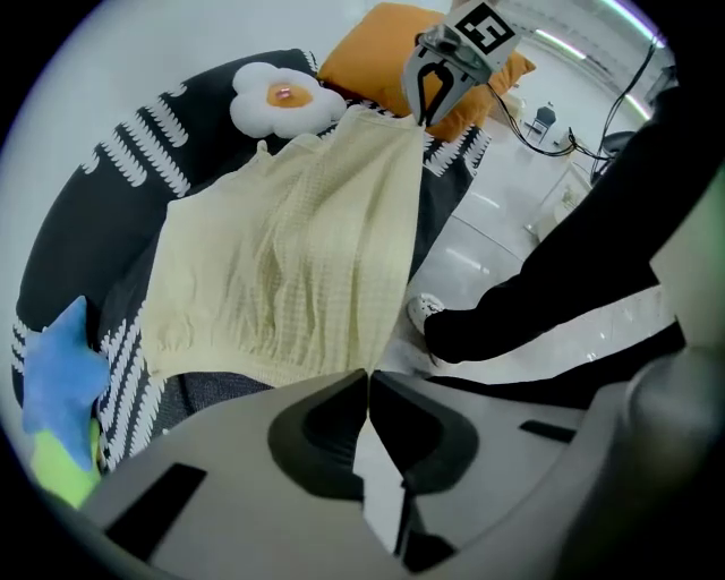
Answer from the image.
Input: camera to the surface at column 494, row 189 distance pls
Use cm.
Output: 88.8 cm
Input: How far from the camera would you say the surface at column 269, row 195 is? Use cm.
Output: 20.1 cm
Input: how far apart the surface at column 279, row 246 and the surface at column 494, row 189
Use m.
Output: 1.343 m
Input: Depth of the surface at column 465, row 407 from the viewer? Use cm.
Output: 5.6 cm
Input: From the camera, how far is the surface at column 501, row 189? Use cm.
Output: 89.8 cm
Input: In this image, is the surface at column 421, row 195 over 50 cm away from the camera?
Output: No
